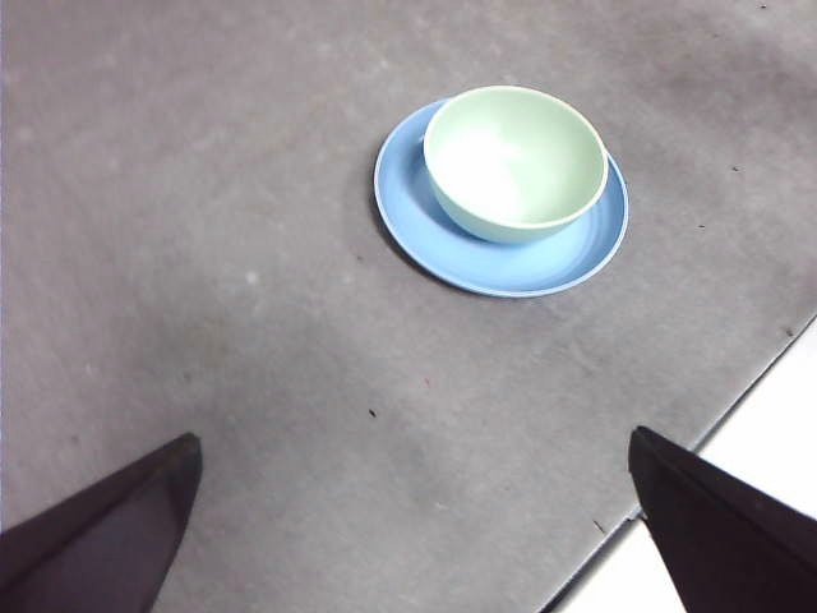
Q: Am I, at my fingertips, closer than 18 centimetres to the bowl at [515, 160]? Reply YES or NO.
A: NO
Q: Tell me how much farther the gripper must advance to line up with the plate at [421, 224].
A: Around 34 centimetres forward.
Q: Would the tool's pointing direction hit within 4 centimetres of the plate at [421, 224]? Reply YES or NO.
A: YES
